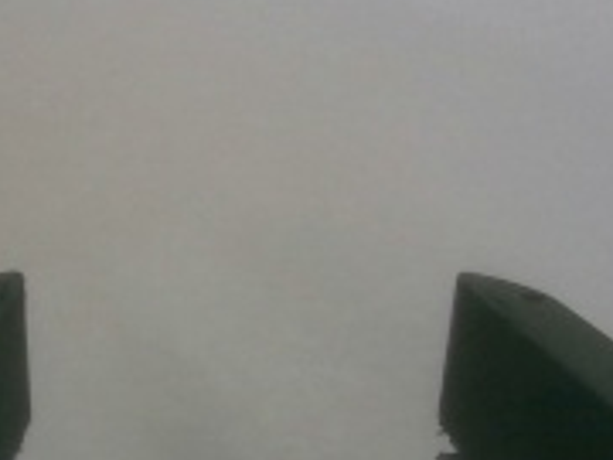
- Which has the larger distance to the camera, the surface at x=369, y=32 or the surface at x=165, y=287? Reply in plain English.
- Of the surface at x=369, y=32 and the surface at x=165, y=287, the one sitting further away is the surface at x=369, y=32.
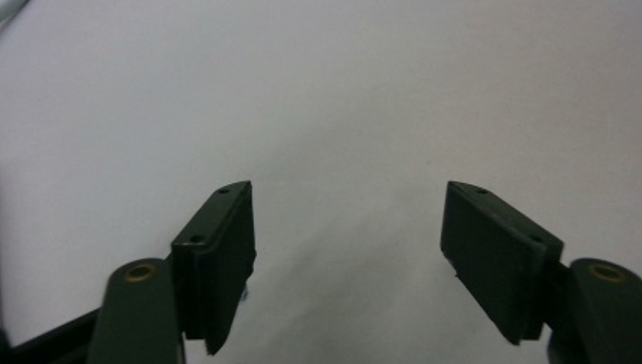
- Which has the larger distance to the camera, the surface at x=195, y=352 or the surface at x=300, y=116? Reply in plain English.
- Of the surface at x=195, y=352 and the surface at x=300, y=116, the one sitting further away is the surface at x=300, y=116.
